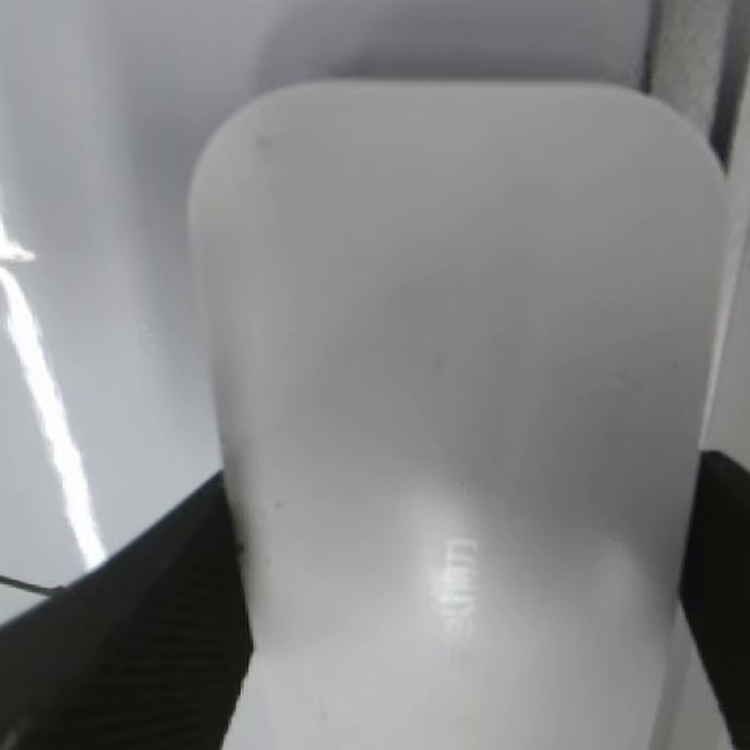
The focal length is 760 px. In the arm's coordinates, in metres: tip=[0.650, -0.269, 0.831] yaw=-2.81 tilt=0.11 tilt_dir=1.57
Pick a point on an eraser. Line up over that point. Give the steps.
Eraser: pixel (455, 407)
Where the gripper would land: (474, 507)
Gap right in the picture ≈ -0.003 m
Gap up in the picture ≈ 0.028 m
Picture right, in the arm's axes = (cos(yaw), sin(yaw)) = (cos(-2.81), sin(-2.81)) = (-0.946, -0.326)
Picture up, in the arm's axes = (-sin(yaw), cos(yaw)) = (0.326, -0.946)
Move = gap right * picture right + gap up * picture up = -0.003 * (-0.946, -0.326) + 0.028 * (0.326, -0.946) = (0.012, -0.026) m
New position = tip + move = (0.650, -0.269) + (0.012, -0.026) = (0.662, -0.295) m
Length of the move = sqrt(0.012^2 + (-0.026)^2) = 0.029 m
Already lined up (within 0.02 m)? 0.029 >= 0.02, so no
